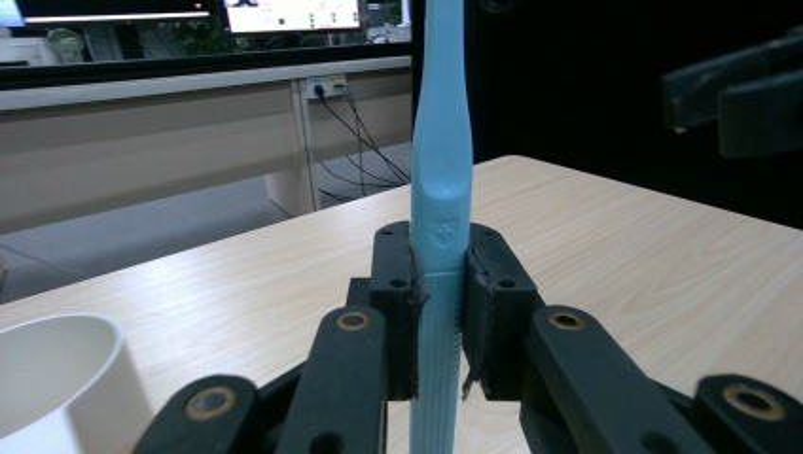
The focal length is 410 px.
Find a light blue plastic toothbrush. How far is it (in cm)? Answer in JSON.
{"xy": [442, 133], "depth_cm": 6.9}
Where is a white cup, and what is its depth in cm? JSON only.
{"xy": [74, 401], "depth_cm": 14.3}
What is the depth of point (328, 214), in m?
0.518
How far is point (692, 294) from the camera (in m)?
0.344
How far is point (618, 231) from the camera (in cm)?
44.4
